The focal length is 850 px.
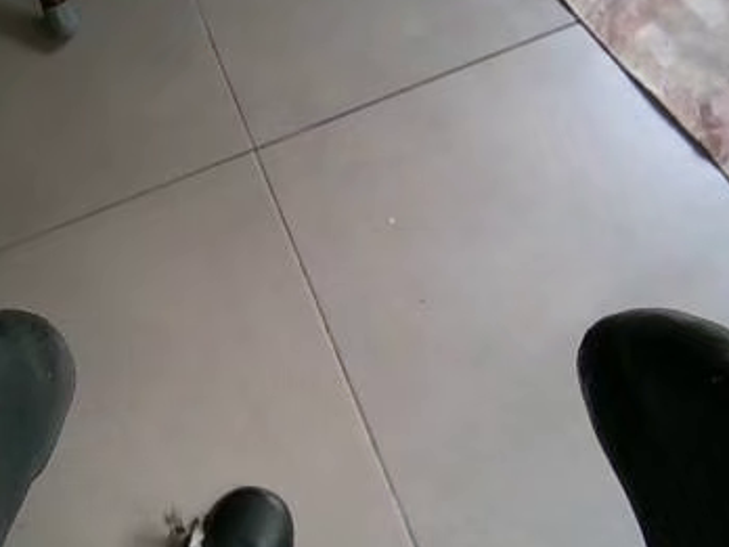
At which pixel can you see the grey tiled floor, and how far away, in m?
(288, 183), 0.702 m

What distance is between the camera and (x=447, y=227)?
2.307 ft

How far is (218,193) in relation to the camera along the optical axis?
698 millimetres

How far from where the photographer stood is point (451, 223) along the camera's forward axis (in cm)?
70.4

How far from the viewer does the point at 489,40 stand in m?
0.725

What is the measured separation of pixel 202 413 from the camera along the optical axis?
0.672m

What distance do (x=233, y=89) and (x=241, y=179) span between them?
8.0cm

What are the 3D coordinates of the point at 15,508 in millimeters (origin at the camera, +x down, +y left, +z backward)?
(25, 38, -88)

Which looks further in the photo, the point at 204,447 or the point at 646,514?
the point at 204,447

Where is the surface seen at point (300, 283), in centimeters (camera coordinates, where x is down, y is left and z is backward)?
(0.9, 5.3, -69.1)

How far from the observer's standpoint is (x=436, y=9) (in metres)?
0.728

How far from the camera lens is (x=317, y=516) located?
0.666 meters

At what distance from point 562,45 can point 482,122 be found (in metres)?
0.095

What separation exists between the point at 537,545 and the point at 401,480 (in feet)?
0.374

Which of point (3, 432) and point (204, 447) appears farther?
point (204, 447)

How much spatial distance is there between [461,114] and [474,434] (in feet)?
0.862

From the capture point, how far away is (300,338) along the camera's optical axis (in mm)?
685
